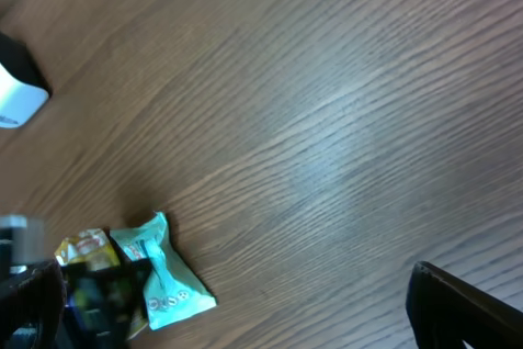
Operator: In the gripper's camera frame: up or down to point at the green packet?
Robot: down
Operator: can u tell if the green packet is left or right of gripper
Robot: left
Operator: How much farther forward along the approach axis is the green packet than the fingertips? A rough figure will do. Say it as you would aloud.
Robot: twenty-two centimetres
